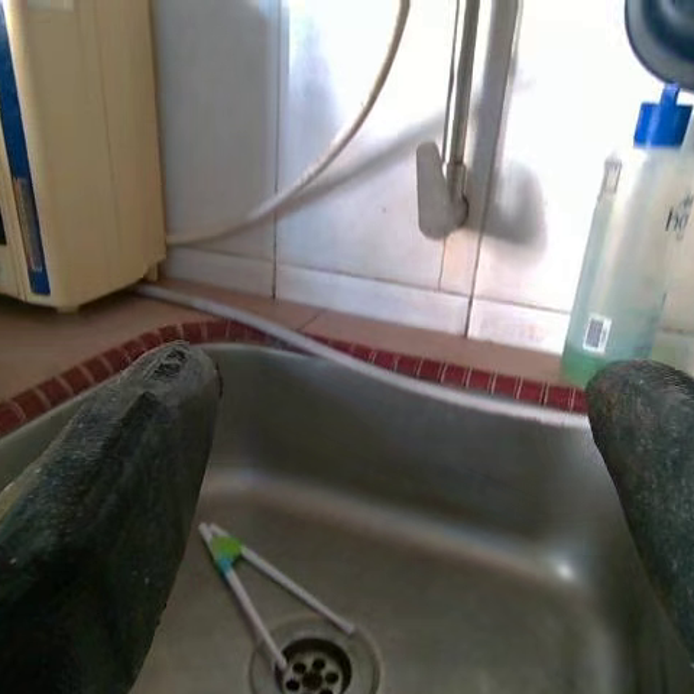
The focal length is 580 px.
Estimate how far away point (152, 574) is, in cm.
7.0
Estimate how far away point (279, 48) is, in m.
0.497
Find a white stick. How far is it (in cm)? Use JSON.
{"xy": [253, 557], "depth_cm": 46.5}
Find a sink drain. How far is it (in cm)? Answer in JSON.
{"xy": [330, 661], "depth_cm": 39.6}
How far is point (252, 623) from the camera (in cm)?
41.5
